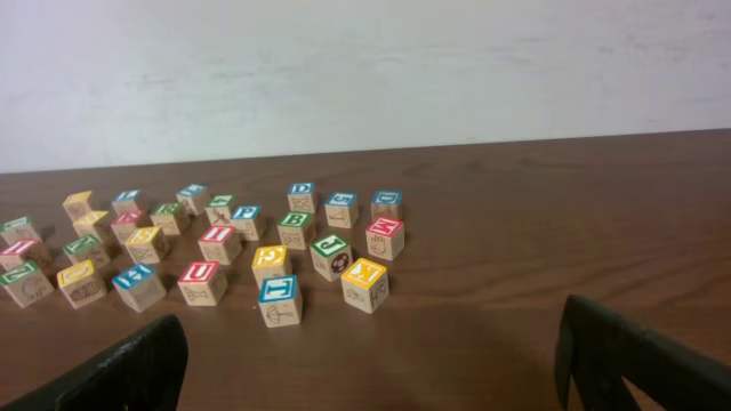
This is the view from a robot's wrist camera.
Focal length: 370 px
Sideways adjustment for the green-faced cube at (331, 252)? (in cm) left 3.0
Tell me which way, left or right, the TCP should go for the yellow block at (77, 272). left
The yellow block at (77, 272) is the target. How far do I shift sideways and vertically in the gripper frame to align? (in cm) left 28.4, then down 14.2
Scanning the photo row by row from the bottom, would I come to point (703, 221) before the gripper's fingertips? no
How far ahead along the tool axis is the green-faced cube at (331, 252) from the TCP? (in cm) 22.7
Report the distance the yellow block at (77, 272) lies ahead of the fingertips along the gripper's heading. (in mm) 229
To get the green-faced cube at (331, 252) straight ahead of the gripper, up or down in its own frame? down
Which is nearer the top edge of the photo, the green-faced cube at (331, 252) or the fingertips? the green-faced cube at (331, 252)
